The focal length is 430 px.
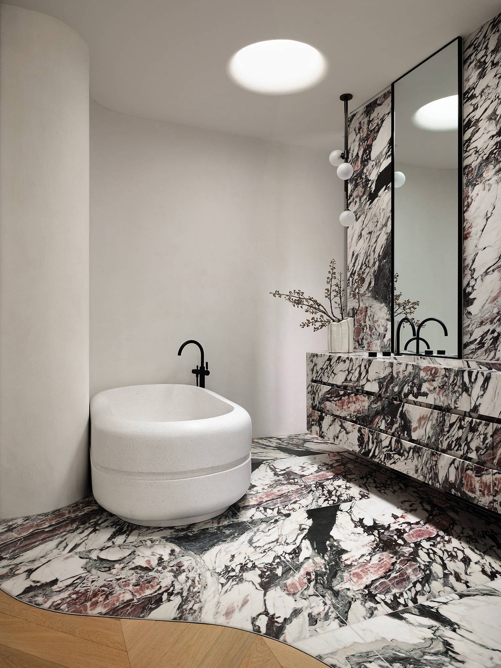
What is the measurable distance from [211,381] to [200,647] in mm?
2290

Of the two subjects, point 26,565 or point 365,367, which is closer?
point 26,565

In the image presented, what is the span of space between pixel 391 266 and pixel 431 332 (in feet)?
1.90

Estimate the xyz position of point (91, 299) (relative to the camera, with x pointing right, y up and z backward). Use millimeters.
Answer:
(-1151, 249, -3082)

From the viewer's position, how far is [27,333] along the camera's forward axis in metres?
2.22

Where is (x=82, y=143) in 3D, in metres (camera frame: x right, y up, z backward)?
(-0.96, 1.09, -2.45)

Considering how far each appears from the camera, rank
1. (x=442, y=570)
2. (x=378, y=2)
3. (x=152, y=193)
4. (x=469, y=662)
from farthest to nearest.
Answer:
(x=152, y=193)
(x=378, y=2)
(x=442, y=570)
(x=469, y=662)

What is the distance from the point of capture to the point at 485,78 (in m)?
2.29

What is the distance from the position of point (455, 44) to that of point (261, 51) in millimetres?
1134

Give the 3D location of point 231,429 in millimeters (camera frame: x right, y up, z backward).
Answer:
(-91, -461, -2059)

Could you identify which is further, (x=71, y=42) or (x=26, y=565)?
(x=71, y=42)

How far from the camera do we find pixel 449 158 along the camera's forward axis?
98.3 inches

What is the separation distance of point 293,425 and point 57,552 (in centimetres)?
231

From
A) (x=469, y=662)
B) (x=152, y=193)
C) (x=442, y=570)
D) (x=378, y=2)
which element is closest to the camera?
(x=469, y=662)

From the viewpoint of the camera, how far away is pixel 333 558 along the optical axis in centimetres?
180

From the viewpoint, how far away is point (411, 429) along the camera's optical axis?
85.9 inches

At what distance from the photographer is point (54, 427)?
2.30m

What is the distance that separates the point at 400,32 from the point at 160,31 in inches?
52.2

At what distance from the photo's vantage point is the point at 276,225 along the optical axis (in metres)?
3.73

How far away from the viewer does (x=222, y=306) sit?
355 centimetres

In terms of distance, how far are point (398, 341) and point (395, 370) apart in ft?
2.10

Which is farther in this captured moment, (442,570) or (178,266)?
(178,266)

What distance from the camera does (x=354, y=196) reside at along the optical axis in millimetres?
3379
